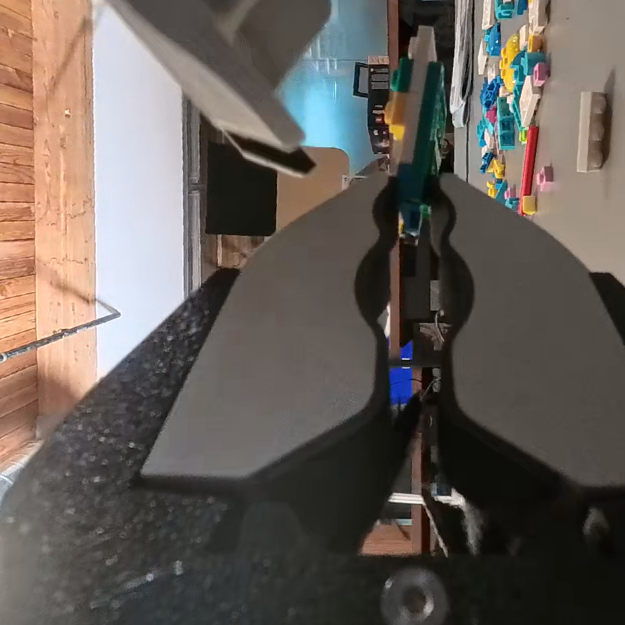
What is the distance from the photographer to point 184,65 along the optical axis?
128mm

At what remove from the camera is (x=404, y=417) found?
160.7 cm

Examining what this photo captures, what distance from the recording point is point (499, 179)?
12.91 inches

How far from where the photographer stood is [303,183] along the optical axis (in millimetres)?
1811

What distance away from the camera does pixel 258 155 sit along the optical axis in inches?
6.67

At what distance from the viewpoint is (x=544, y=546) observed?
5.8cm

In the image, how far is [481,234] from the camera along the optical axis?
3.90 inches
